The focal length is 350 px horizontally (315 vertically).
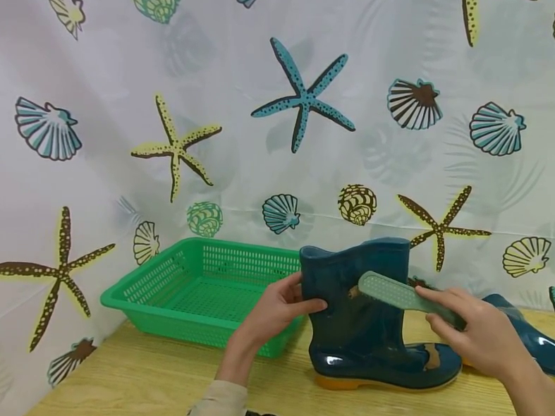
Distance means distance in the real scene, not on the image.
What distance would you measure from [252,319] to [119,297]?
0.312m

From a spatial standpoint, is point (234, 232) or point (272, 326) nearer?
point (272, 326)

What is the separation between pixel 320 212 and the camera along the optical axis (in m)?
0.755

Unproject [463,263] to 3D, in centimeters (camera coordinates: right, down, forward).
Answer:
(38.9, 12.9, 68.8)

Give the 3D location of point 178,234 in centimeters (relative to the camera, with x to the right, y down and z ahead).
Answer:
(-21.5, 6.7, 83.9)

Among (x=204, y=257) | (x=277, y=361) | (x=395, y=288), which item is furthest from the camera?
(x=204, y=257)

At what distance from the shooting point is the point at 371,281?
45.2 centimetres

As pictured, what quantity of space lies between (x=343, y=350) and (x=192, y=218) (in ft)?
1.564

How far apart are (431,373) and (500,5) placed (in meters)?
0.628

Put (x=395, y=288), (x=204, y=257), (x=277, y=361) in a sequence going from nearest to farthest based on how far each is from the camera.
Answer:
(x=395, y=288) < (x=277, y=361) < (x=204, y=257)

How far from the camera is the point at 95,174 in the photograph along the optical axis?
632 millimetres

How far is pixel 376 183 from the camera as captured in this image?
2.213 ft

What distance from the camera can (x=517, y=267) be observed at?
657mm

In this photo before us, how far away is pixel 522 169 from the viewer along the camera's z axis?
0.579m

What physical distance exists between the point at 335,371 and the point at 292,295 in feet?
0.532

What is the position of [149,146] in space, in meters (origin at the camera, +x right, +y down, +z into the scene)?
(-0.224, -0.121, 0.696)

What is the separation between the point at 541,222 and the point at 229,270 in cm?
67.1

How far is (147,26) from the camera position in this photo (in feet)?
2.085

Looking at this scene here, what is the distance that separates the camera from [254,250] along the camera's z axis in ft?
2.609

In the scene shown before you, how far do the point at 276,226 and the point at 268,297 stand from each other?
330 mm

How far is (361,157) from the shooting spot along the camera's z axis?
662mm

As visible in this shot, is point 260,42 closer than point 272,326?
No

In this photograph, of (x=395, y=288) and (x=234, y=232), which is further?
(x=234, y=232)
